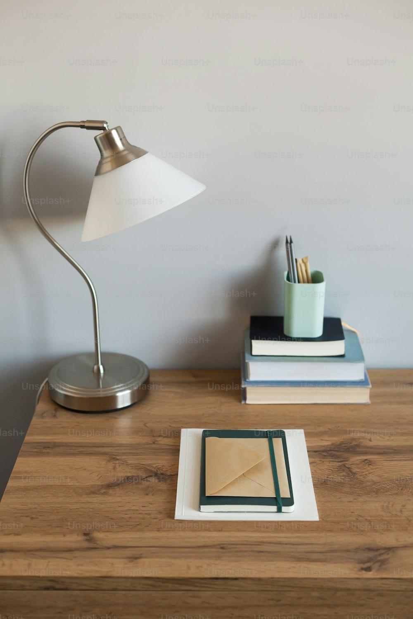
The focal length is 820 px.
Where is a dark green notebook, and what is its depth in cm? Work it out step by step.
Position in the image: (245, 471)
Endpoints: (200, 461), (290, 481)
Span in pixels = √((290 − 200)² + (481 − 461)²) = 92 px
Physical span ≈ 13.6 cm
Distance from the camera = focal length × physical span / span in pixels = 820 × 13.6 / 92 = 121.2 cm
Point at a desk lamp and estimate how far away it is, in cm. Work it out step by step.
Position in the image: (103, 219)
Endpoints: (93, 409), (120, 127)
Span in pixels = √((120 − 93)² + (409 − 127)²) = 283 px
Physical span ≈ 42.2 cm
Distance from the camera = focal length × physical span / span in pixels = 820 × 42.2 / 283 = 122.3 cm
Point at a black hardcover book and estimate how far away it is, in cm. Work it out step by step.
Position in the image: (294, 346)
Endpoints: (249, 335), (343, 341)
Span in pixels = √((343 − 249)² + (341 − 335)²) = 94 px
Physical span ≈ 16.1 cm
Distance from the camera = focal length × physical span / span in pixels = 820 × 16.1 / 94 = 140.4 cm
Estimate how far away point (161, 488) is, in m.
1.225
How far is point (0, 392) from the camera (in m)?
1.578
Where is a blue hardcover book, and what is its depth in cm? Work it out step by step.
Position in the image: (304, 391)
Endpoints: (242, 389), (368, 393)
Span in pixels = √((368 − 242)² + (393 − 389)²) = 126 px
Physical span ≈ 21.6 cm
Distance from the camera = focal length × physical span / span in pixels = 820 × 21.6 / 126 = 140.6 cm
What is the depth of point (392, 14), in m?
1.322
